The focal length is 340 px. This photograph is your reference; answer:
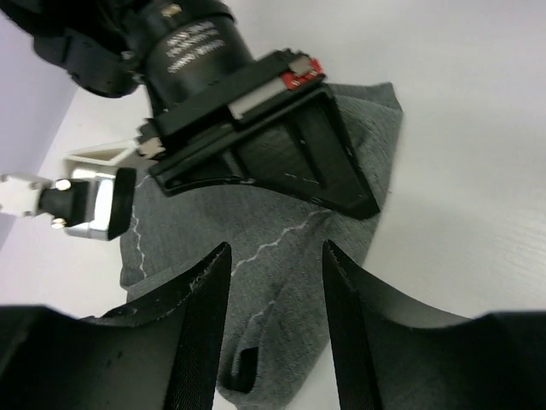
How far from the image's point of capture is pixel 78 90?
0.54 meters

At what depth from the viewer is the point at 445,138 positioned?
20.3 centimetres

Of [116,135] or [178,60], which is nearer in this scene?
[178,60]

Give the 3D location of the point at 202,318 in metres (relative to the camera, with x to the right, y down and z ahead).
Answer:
(-0.021, 0.032, 0.095)

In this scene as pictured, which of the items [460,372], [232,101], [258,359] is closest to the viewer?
[460,372]

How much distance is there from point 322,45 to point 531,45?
14.3cm

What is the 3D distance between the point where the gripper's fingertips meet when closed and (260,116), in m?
0.07

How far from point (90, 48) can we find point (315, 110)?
0.14 m

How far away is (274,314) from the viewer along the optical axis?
21.6cm

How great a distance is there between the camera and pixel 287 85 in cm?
16.2

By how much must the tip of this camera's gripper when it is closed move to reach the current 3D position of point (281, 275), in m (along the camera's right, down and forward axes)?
(0.005, 0.029, 0.083)

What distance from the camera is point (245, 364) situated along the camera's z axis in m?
0.22

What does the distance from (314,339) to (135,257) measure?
20.9 cm

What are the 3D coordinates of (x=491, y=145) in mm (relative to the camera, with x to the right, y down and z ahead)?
(121, -35, 188)

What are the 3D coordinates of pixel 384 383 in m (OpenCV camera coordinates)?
(0.021, 0.034, 0.064)

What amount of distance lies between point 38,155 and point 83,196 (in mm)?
485

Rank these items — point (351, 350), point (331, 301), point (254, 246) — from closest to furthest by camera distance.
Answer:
point (351, 350) → point (331, 301) → point (254, 246)

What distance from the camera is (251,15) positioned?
337 millimetres

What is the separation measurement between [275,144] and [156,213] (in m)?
0.20

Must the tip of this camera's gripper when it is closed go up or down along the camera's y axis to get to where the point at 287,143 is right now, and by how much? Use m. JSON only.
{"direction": "up", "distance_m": 0.053}

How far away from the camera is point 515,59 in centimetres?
19.2

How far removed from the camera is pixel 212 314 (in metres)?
0.11

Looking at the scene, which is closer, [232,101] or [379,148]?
[232,101]

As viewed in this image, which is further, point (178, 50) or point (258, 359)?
point (258, 359)

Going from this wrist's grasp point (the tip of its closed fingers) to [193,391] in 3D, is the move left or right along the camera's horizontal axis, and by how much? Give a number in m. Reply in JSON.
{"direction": "left", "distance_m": 0.020}

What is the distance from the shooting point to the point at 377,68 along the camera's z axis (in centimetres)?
24.1

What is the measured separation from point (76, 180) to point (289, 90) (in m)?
0.12
